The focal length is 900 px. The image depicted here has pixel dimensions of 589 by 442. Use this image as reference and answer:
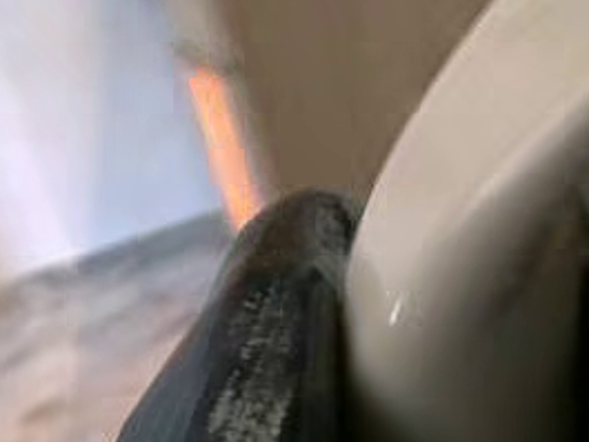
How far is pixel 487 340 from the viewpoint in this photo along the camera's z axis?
2.44 inches

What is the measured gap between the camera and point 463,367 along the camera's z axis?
63 millimetres

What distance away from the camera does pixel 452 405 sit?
0.211 ft

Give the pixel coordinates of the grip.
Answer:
(572,107)

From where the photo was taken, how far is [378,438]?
6.8cm

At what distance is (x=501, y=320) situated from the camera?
0.202 ft

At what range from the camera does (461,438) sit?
0.065 m

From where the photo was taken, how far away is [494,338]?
62 millimetres

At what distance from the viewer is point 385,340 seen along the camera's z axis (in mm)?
66
